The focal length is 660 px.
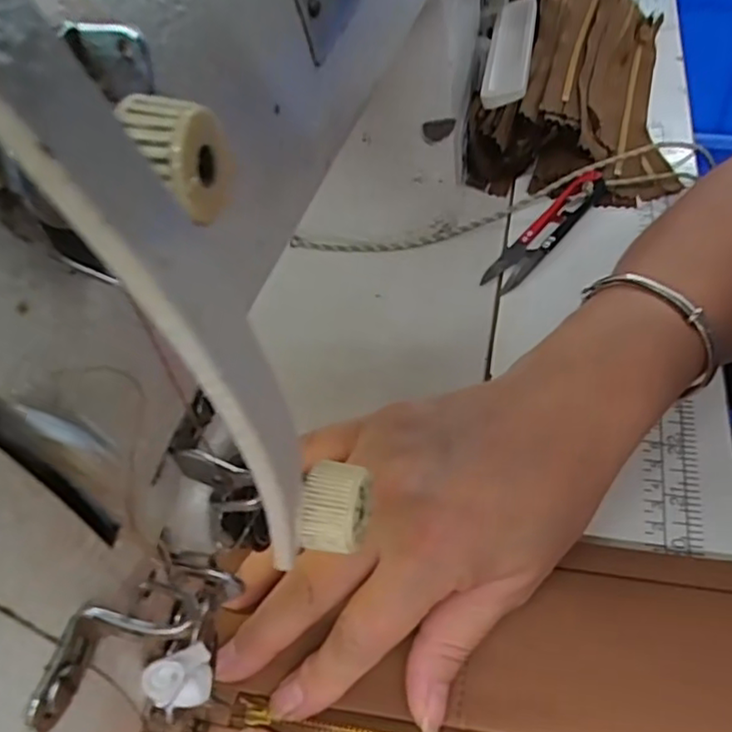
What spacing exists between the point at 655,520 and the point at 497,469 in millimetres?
98

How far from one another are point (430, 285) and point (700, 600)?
8.23 inches

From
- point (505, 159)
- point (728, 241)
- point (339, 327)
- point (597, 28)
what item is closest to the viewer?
point (728, 241)

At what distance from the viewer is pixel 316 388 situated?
33.0 cm

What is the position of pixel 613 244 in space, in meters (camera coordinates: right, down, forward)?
(0.143, -0.070, 0.373)

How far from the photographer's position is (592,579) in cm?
24.5

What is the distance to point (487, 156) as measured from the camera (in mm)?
405

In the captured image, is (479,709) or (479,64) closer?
(479,709)

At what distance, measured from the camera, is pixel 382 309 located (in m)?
0.361

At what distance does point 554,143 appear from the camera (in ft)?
1.311

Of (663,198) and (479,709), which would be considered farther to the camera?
(663,198)

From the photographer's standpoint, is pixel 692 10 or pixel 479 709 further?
pixel 692 10

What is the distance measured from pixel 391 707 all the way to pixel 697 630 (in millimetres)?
115

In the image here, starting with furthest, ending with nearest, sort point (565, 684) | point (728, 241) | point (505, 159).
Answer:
1. point (505, 159)
2. point (728, 241)
3. point (565, 684)

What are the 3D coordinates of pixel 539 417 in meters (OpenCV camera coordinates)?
(0.061, 0.018, 0.225)

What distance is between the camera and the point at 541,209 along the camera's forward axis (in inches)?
15.53

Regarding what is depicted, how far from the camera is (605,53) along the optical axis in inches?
17.90

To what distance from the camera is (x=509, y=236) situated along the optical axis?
0.396 metres

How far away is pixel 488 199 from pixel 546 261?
7.0 cm

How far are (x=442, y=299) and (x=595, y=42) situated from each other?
23.3 centimetres

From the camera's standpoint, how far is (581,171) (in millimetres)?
388

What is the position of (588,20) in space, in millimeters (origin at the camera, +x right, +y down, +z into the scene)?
(160, -246, 471)

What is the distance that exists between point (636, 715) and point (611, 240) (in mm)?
254
